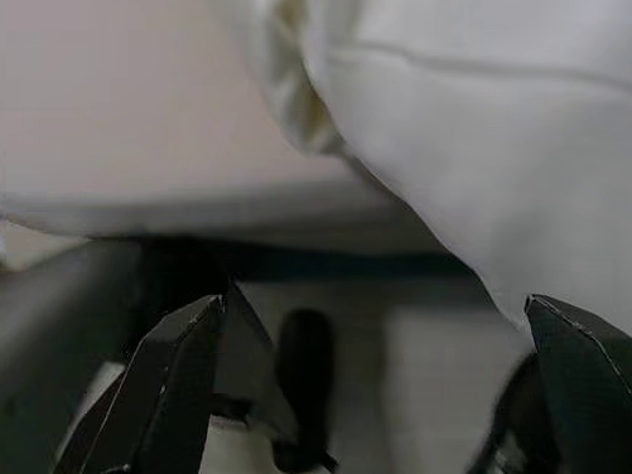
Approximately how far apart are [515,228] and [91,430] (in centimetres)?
9.2

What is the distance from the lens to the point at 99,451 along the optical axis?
0.068 metres

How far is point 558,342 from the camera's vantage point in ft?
0.320

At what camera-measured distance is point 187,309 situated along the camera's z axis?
0.337 ft

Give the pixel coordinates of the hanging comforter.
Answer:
(532,87)

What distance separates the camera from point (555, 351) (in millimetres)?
98

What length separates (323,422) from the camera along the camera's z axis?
0.623 m

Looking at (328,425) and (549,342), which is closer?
(549,342)

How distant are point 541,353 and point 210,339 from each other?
0.221 feet

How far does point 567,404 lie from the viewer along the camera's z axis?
9.2 centimetres

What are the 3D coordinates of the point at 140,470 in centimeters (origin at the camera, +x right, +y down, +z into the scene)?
(-2.3, 3.1, 6.7)

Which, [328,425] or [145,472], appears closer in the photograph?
[145,472]

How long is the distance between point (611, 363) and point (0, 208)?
1.107 ft

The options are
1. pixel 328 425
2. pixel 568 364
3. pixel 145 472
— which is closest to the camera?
pixel 145 472

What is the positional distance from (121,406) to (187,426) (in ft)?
0.043

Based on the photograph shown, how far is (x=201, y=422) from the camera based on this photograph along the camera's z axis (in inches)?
3.58

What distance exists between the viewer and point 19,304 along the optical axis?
208mm

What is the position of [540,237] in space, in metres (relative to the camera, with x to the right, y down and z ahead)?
(0.049, 0.000, 0.110)
